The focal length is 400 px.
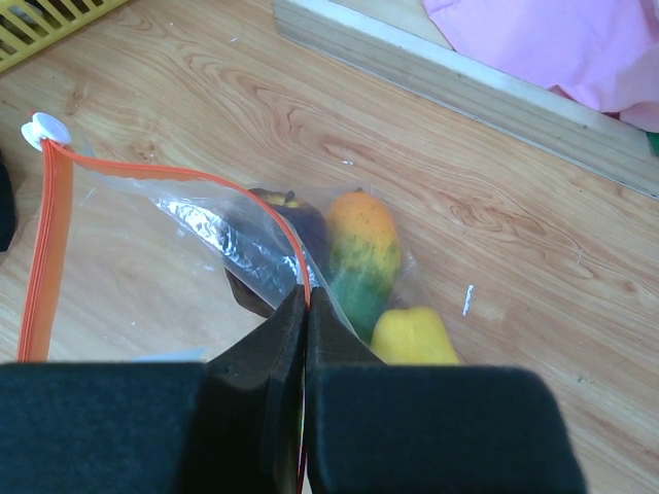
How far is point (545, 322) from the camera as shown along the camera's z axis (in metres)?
0.329

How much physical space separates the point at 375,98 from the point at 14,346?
0.383 m

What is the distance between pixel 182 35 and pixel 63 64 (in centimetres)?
11.8

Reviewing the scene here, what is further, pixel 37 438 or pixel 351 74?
pixel 351 74

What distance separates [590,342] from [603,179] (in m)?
0.141

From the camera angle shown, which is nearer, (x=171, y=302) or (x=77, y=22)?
(x=171, y=302)

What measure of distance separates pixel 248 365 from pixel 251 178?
29.6cm

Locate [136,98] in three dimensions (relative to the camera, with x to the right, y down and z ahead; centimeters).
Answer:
(-17.9, -13.8, 37.4)

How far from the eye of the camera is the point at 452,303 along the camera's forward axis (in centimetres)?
33.4

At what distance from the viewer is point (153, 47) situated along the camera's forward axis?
38.3 centimetres

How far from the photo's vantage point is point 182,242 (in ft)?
1.146

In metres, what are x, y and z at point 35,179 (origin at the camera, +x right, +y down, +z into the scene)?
(-0.267, -0.059, 0.363)

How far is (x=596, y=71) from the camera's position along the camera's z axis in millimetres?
347

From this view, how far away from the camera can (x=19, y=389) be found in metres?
0.032

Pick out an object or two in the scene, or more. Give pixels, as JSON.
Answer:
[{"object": "white slider", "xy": [45, 130]}, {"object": "yellow fruit", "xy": [412, 338]}, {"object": "green-orange mango", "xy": [360, 255]}]

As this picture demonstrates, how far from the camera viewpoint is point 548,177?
1.144 feet

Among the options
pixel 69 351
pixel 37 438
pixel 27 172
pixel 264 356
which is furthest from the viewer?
pixel 27 172

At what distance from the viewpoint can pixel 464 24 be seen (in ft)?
1.206
